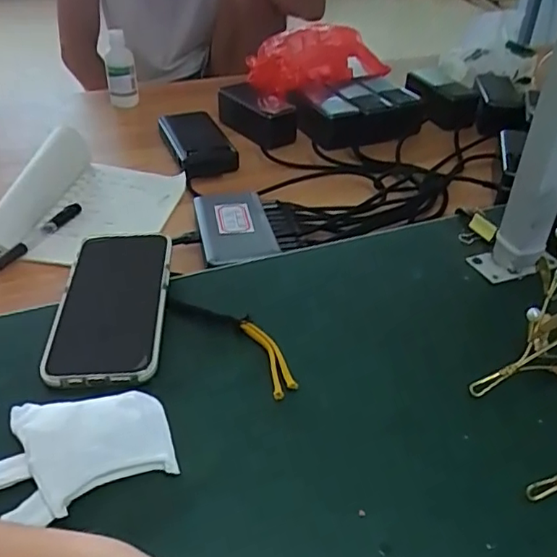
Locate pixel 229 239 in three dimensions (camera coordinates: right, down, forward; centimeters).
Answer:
(-4.7, -3.7, 55.7)

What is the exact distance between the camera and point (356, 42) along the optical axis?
0.922 meters

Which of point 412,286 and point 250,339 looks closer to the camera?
point 250,339

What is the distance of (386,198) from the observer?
25.59 inches

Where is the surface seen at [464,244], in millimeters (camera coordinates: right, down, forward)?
(180, -33, 562)

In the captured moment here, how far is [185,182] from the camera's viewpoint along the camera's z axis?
2.319 ft

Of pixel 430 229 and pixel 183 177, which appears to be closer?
pixel 430 229

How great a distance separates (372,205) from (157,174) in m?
0.269

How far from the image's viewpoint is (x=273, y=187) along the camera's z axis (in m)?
0.686

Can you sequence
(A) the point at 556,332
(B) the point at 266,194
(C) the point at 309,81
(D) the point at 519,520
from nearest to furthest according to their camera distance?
(D) the point at 519,520 < (A) the point at 556,332 < (B) the point at 266,194 < (C) the point at 309,81

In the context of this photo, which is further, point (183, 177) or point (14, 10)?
point (14, 10)

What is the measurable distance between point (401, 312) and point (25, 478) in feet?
0.995

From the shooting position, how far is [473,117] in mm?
851

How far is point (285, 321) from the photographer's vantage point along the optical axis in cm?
45.8

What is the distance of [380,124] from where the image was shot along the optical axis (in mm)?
804

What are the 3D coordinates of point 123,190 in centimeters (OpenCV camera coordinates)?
(-18.4, -10.4, 68.5)

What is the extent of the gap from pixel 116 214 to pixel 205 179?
4.83 inches

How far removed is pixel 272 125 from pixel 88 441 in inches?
22.06

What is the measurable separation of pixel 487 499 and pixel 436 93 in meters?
0.643

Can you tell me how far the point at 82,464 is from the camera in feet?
1.106

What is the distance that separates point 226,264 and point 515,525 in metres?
0.306

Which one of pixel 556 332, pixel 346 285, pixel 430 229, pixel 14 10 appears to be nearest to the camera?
pixel 556 332

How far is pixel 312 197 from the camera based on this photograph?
687mm
